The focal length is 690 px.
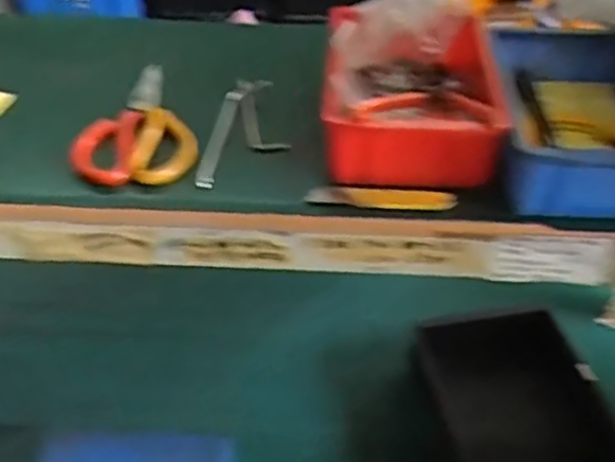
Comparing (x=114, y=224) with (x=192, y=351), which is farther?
(x=192, y=351)

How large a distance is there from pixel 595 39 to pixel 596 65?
24 mm

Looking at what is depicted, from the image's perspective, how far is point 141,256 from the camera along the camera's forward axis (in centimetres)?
53.7

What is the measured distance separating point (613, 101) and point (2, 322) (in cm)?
87.0

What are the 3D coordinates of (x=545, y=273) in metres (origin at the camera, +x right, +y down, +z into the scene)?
(0.187, 0.034, 0.537)

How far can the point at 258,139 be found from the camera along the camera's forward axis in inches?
22.43

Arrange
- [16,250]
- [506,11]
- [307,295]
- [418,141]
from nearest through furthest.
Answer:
[418,141], [16,250], [307,295], [506,11]

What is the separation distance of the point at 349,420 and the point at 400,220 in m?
0.442

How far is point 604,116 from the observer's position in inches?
22.40

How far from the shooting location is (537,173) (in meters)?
0.472

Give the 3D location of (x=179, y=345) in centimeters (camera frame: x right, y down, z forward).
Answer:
(-17.3, 15.5, 93.1)

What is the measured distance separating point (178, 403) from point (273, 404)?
129mm

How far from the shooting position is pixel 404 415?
865 millimetres

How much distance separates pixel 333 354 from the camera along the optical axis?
0.884 metres

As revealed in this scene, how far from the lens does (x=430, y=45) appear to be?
59.7 centimetres

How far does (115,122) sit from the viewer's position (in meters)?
0.591

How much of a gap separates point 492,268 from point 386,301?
339 millimetres

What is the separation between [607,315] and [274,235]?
0.959 feet

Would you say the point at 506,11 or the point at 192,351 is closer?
the point at 192,351

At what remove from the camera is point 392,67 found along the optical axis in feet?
2.004

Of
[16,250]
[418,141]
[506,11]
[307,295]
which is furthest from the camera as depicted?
[506,11]

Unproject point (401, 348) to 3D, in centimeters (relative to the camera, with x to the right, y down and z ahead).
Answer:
(12.0, 14.9, 87.1)

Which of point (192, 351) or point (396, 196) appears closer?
point (396, 196)
